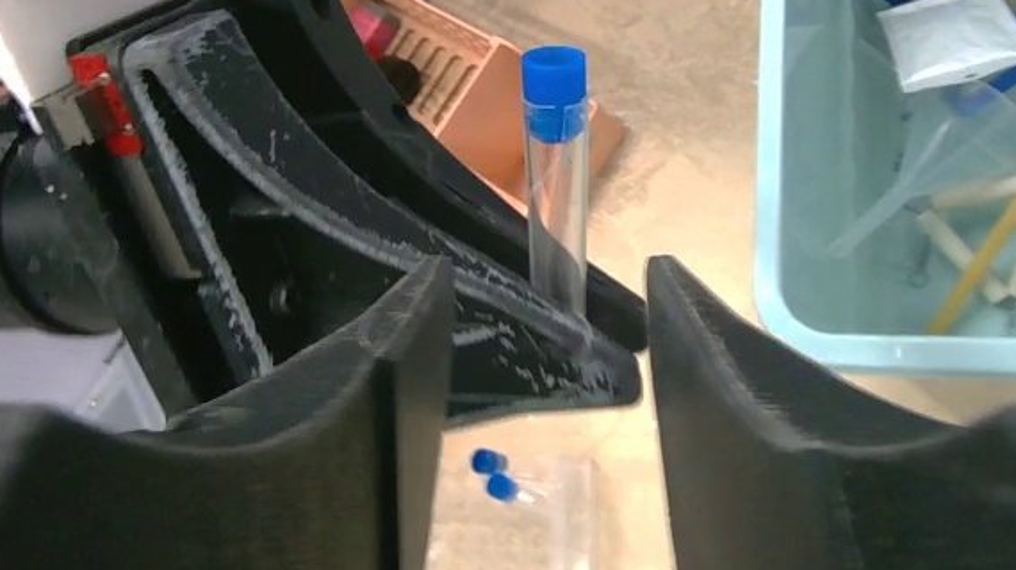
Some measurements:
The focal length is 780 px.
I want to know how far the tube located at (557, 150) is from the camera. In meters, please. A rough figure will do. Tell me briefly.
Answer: Looks like 0.15 m.
